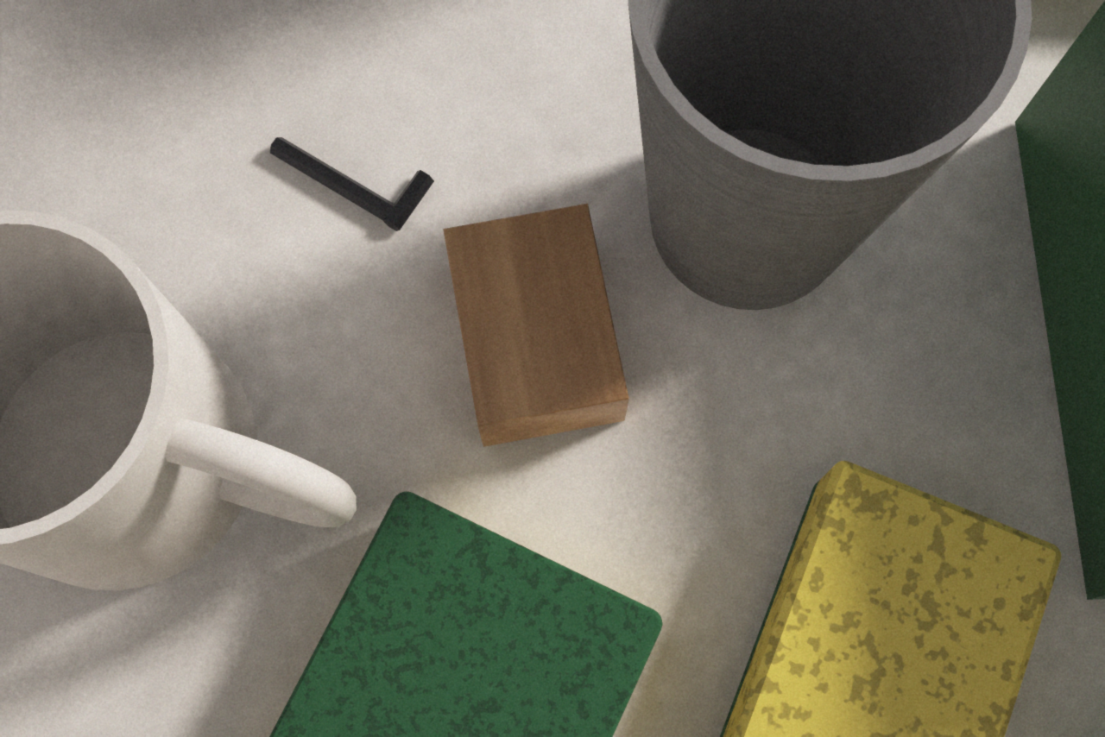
Comparing how far pixel x=975, y=607 and the cup at x=805, y=112 are from the camera, the farther is the cup at x=805, y=112.
The mug at x=97, y=409 lies at a distance from pixel x=739, y=81 of about 19.0 cm.
The 3D distance between the hex key at x=354, y=188 and the block at x=536, y=324 comes to 7.1 cm.
The camera is separated from the mug at x=97, y=409 by 34.4 cm.
The depth of the hex key at x=354, y=188 is 36.0 cm.
The distance from the camera to the block at x=536, y=324 is 32.9 cm.
The camera sees pixel x=1088, y=524 at a depth of 33.0 cm.
